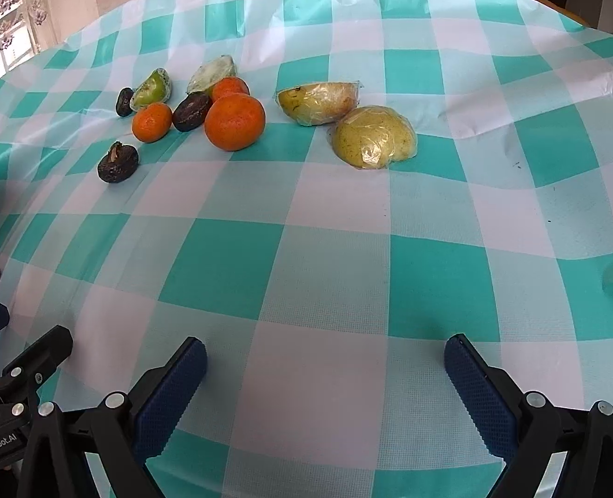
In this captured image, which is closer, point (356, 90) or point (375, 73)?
point (356, 90)

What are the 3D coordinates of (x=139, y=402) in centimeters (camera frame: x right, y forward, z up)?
(-4.9, 6.3, -4.3)

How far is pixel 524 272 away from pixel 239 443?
16.6 cm

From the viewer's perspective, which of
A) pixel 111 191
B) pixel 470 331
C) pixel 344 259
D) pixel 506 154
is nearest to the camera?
pixel 470 331

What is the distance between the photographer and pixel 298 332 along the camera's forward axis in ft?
0.39

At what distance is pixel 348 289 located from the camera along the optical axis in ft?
0.43

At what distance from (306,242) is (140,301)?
96 mm

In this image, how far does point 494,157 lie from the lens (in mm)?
179

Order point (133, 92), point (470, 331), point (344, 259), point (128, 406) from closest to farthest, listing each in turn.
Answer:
point (128, 406) → point (470, 331) → point (344, 259) → point (133, 92)

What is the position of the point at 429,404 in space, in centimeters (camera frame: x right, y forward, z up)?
(4.9, 9.5, -6.3)

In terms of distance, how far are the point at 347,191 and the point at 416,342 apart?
0.320 feet

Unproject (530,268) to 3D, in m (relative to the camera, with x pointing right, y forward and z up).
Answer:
(0.128, 0.128, -0.010)

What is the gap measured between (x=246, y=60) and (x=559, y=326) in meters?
0.39

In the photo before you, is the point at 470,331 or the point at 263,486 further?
the point at 470,331

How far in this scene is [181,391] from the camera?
8.6cm

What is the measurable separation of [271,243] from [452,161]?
14.5cm

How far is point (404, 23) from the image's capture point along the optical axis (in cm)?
22.9

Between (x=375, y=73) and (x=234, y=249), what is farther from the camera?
(x=375, y=73)

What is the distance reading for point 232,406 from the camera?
0.10 meters

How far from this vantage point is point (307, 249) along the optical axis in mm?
146

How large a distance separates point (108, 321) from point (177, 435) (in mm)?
75

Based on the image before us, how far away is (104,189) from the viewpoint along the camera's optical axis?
7.90 inches

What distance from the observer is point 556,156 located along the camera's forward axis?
0.446 ft
